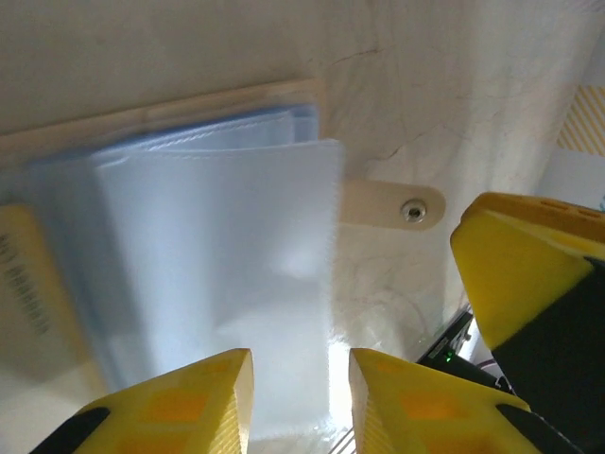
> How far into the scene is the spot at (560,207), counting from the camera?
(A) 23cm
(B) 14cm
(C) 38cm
B
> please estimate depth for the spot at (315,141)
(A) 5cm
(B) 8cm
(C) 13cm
C
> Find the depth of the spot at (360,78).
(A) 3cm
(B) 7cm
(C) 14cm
C
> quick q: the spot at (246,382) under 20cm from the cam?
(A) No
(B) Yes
B
